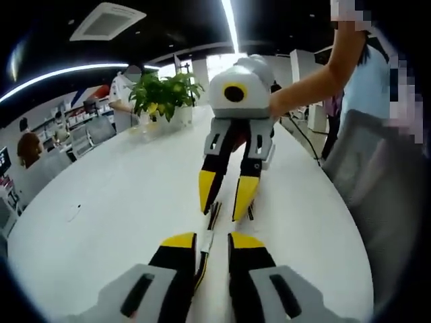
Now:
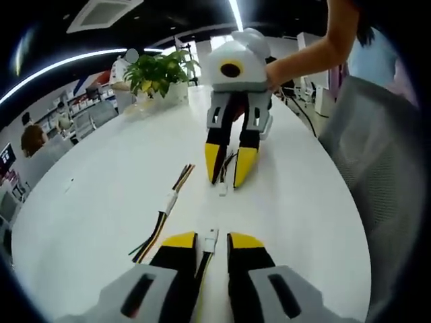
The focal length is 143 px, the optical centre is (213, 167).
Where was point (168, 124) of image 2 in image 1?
[178, 152]
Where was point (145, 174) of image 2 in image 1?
[171, 210]
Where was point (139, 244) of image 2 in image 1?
hidden
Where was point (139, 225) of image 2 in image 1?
hidden
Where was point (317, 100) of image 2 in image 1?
[310, 117]
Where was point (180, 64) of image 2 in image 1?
[186, 87]
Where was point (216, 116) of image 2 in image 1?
moved
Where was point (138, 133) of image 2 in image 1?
[147, 160]
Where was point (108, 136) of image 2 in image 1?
[111, 158]
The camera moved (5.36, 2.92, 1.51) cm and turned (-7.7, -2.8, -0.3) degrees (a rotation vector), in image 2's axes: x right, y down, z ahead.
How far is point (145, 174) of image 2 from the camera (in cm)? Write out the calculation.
Same point in image 1: (171, 210)
Lens distortion: too large to triangulate
Estimated depth: about 22.2 cm
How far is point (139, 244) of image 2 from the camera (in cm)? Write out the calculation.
Same point in image 1: hidden, so can't triangulate
Estimated depth: about 12.2 cm
